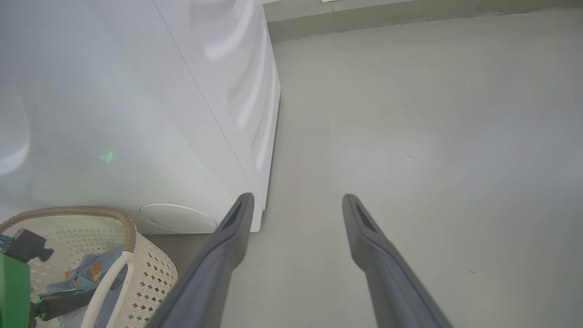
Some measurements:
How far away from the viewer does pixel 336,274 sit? It's 30.1 centimetres away.
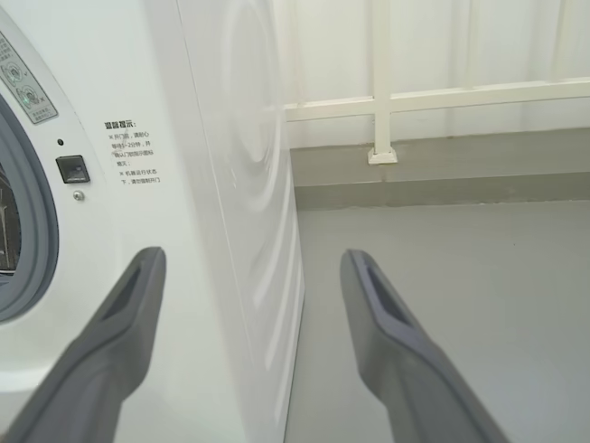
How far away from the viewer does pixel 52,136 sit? It's 30.3 centimetres away.
